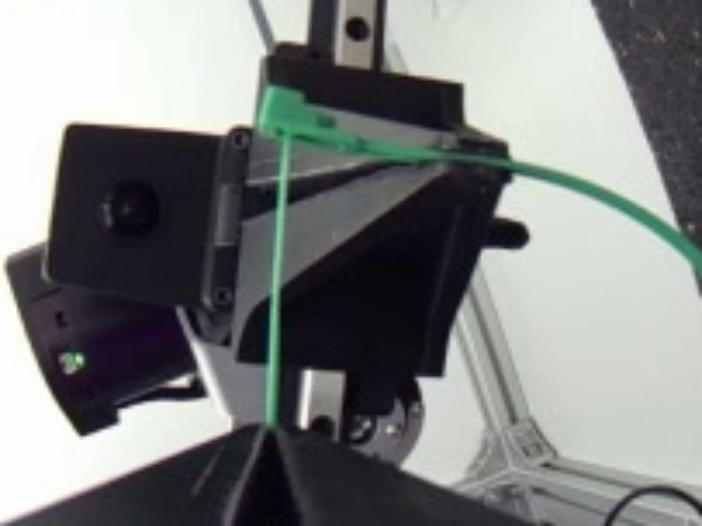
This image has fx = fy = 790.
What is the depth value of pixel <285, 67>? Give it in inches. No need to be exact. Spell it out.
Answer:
Seven inches
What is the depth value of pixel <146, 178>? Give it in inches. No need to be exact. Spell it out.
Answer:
Eight inches
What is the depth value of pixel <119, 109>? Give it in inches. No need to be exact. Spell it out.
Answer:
Thirty-one inches
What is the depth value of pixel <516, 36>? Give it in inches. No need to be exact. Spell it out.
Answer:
Twenty-four inches
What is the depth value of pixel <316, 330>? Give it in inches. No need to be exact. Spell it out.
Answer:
Seven inches
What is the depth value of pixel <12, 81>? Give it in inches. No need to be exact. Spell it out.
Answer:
Thirty inches
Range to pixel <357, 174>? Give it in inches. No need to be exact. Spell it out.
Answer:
Five inches
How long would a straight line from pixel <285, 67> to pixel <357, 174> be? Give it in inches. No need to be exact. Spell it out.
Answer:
Two inches
